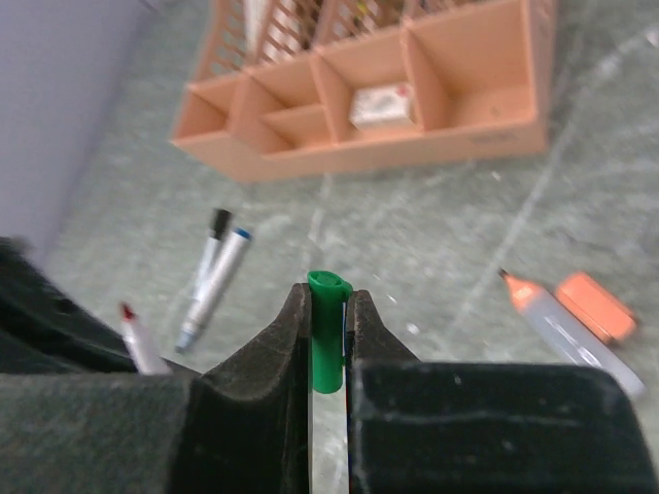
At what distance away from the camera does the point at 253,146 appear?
41.6cm

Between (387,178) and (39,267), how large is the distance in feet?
1.958

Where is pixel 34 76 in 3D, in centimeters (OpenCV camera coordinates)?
(-44.8, -26.0, 70.1)

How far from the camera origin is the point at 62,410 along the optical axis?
0.034 m

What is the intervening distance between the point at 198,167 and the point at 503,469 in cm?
56.8

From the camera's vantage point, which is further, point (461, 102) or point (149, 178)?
point (149, 178)

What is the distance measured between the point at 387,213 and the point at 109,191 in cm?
47.3

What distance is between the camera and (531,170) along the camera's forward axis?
12.46 inches

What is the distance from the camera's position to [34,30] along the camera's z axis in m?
0.696

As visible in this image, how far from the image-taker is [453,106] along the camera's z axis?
36.6cm

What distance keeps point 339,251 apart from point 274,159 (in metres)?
0.111

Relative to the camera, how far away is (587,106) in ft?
1.011

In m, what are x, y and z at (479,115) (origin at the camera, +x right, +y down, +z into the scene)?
(0.121, -0.106, 0.353)

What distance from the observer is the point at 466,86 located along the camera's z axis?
354 millimetres

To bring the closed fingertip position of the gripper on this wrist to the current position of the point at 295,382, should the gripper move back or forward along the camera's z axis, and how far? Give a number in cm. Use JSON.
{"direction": "back", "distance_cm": 7.6}

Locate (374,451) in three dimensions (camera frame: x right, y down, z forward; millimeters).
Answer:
(3, 14, 31)

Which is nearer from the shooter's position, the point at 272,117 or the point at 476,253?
the point at 476,253

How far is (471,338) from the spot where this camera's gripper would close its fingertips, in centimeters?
18.5

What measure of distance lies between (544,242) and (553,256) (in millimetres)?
12

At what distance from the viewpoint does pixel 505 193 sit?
1.058ft

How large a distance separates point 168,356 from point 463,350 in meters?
0.314

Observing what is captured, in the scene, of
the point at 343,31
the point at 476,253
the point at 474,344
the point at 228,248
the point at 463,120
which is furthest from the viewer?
the point at 228,248

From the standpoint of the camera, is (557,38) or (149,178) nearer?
(557,38)

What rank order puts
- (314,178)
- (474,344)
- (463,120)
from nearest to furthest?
(474,344)
(463,120)
(314,178)

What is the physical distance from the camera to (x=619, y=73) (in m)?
0.303

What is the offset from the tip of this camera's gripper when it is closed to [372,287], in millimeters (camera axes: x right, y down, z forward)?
(32, 15, 212)

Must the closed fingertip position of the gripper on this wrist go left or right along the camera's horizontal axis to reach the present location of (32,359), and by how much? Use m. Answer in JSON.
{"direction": "left", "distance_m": 0.119}
